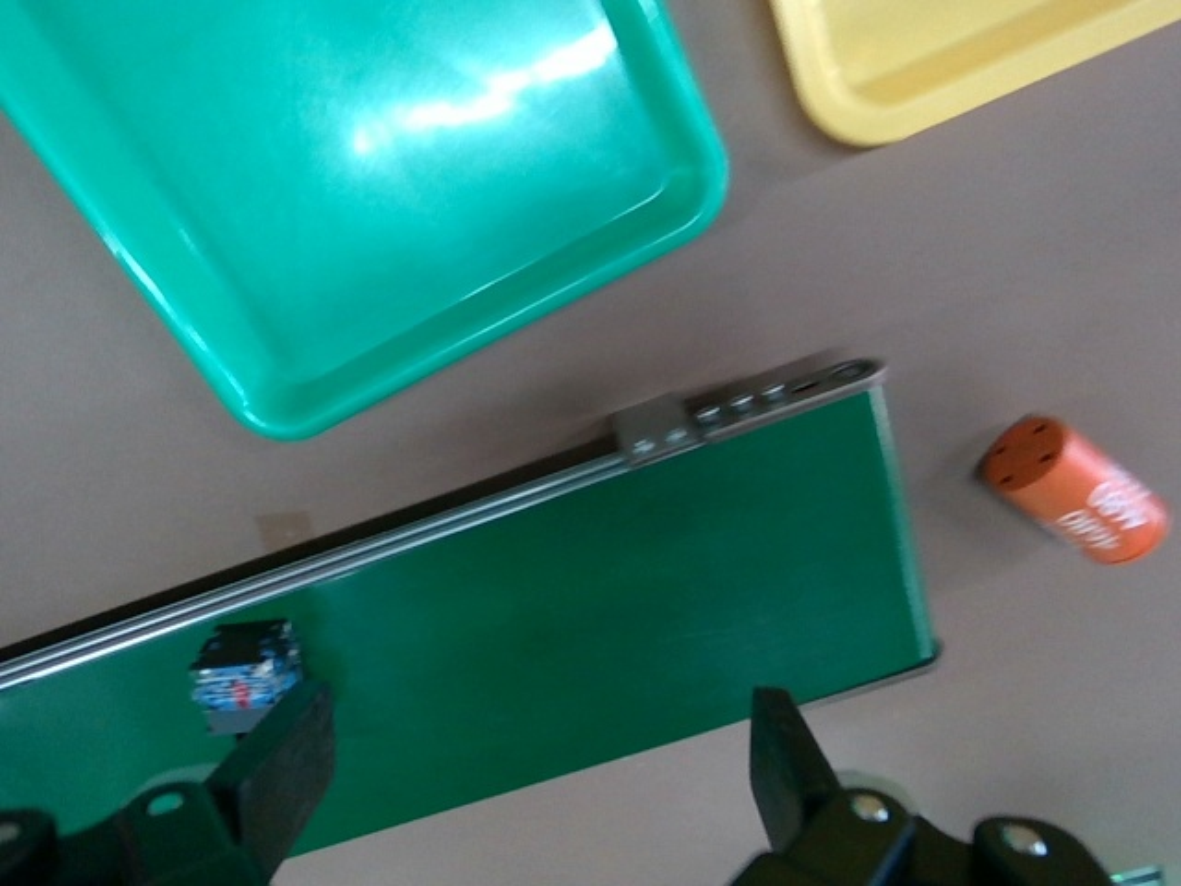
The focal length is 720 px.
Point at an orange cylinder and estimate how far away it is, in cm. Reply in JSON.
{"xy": [1043, 466], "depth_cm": 35.2}
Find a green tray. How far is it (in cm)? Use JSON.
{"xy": [345, 192], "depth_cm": 32.2}
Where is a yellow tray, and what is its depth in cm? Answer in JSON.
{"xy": [882, 69], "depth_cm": 30.9}
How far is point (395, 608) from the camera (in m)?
0.32
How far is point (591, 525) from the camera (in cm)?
31.2
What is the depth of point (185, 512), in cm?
37.9
